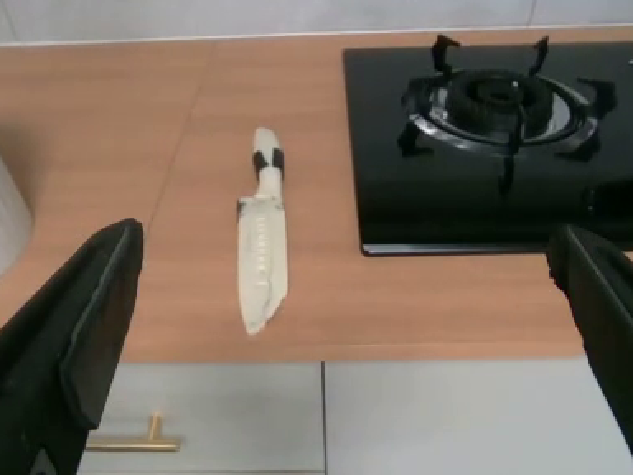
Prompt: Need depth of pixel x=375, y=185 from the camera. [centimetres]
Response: 50.0 centimetres

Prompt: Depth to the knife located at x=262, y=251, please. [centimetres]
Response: 43.5 centimetres

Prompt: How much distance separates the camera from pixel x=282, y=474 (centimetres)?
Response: 60.5 centimetres

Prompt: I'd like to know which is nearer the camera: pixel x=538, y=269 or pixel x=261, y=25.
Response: Pixel x=538, y=269

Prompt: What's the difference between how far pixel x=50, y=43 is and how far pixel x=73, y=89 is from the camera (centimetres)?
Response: 16.2 centimetres

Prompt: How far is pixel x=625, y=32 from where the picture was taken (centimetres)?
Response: 77.3 centimetres

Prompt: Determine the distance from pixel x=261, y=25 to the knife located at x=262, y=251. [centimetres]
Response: 49.7 centimetres

